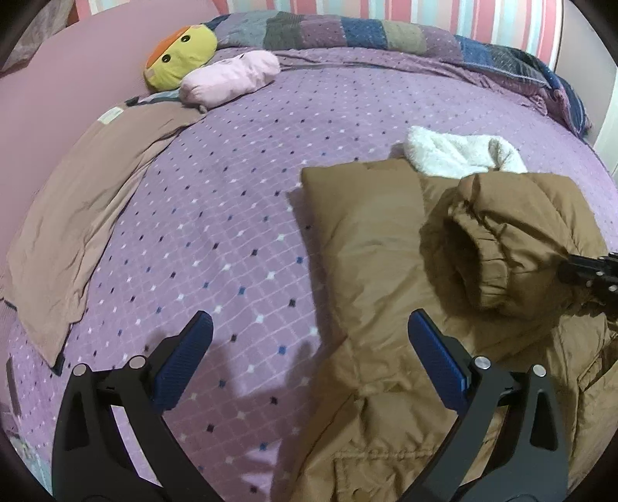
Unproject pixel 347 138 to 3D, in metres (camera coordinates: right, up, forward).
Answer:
(0.071, 0.199, 0.400)

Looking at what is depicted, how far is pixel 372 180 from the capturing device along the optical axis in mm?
262

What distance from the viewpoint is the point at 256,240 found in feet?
0.960

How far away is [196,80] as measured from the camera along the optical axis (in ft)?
1.557

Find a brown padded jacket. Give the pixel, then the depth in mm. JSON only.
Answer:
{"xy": [370, 239], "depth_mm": 231}

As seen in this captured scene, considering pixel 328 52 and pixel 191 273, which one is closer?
pixel 191 273

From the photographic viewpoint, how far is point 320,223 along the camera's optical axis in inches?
9.75

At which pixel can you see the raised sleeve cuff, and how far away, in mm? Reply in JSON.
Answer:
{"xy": [482, 263], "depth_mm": 158}

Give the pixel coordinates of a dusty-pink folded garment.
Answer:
[80,220]

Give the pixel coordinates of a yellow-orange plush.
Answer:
(179, 53)

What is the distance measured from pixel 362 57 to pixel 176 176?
0.778 metres

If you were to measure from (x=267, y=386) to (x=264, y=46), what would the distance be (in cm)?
108.6

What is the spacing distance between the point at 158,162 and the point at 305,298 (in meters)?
0.455

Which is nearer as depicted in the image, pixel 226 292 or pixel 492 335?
pixel 492 335

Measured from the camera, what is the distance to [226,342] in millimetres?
227

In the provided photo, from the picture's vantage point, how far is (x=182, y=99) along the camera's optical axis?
528 mm

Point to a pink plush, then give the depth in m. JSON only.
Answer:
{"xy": [228, 77], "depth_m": 0.514}

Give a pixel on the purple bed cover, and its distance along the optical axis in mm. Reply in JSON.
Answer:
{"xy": [231, 216], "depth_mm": 321}

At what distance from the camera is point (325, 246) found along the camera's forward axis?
0.236 meters

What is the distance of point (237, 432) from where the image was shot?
17.1cm

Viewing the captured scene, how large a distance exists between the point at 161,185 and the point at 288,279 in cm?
33.2

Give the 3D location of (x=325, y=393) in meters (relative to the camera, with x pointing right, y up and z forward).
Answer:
(0.015, -0.121, 0.172)

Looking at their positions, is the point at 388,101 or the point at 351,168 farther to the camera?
the point at 388,101
